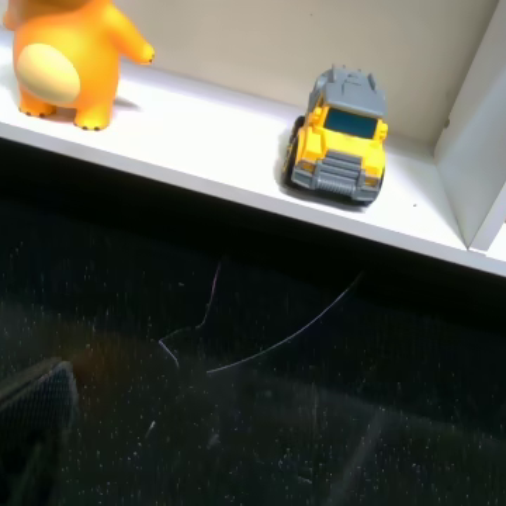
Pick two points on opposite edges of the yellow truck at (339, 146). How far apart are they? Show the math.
True size ≈ 8.1 cm
Edge pixels: (329, 192), (356, 70)
Size in pixels = √((356 - 329)² + (192 - 70)²) = 125 px
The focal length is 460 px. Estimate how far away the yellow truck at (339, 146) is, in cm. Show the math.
Depth = focal length · true size / size in pixels = 460 · 8.1 / 125 = 29.8 cm
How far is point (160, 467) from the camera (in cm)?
23.1
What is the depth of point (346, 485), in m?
0.245
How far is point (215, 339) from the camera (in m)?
0.313
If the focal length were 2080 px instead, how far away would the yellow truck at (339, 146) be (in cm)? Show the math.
Depth = focal length · true size / size in pixels = 2080 · 8.1 / 125 = 134.8 cm
